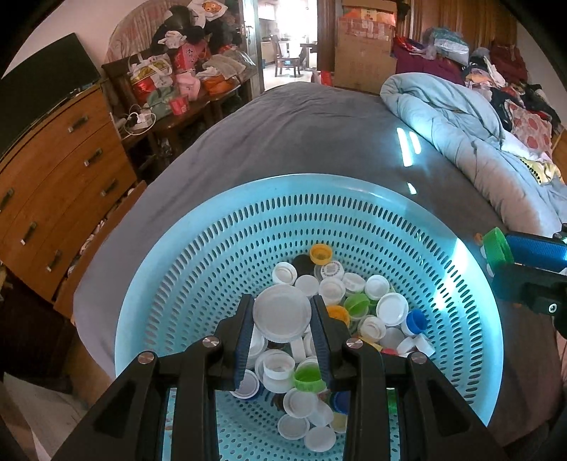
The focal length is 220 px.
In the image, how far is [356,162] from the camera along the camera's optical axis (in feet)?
1.51

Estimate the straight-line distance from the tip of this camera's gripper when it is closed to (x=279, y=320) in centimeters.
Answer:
2.1

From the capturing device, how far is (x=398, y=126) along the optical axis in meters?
0.63

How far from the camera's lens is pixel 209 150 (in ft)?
1.60

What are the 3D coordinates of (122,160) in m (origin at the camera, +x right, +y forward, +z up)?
(-0.756, 0.787, 0.408)

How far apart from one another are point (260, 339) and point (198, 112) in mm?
1328

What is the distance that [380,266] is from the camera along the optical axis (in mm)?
262

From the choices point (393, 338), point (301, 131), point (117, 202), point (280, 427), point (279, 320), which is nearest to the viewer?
point (279, 320)

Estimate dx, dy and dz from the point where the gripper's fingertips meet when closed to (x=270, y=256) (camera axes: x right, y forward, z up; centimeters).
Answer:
(-1.1, 13.8, 2.1)

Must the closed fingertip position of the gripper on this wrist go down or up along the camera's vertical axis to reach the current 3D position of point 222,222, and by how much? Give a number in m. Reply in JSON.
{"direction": "up", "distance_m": 0.058}

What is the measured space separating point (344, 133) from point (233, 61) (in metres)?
1.37

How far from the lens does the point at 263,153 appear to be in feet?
1.55

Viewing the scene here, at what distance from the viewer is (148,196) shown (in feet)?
1.32

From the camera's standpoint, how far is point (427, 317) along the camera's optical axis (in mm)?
208

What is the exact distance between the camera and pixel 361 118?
2.131 feet

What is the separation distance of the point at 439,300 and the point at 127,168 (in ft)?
3.99

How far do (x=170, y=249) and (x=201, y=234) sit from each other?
0.116 ft

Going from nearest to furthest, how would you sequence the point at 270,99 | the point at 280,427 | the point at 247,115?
the point at 280,427
the point at 247,115
the point at 270,99

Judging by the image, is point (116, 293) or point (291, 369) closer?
point (291, 369)

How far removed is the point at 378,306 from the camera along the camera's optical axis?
0.23m

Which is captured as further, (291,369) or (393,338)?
(393,338)

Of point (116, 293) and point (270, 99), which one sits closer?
point (116, 293)

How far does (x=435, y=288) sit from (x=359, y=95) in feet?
3.39

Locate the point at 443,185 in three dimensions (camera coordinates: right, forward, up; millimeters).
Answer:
(427, 435, 156)

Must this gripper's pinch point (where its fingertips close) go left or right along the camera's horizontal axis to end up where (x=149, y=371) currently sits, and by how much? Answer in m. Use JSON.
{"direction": "left", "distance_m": 0.046}

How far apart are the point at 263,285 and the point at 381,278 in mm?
148

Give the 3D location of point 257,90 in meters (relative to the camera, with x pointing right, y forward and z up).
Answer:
(-0.246, 1.970, 1.715)
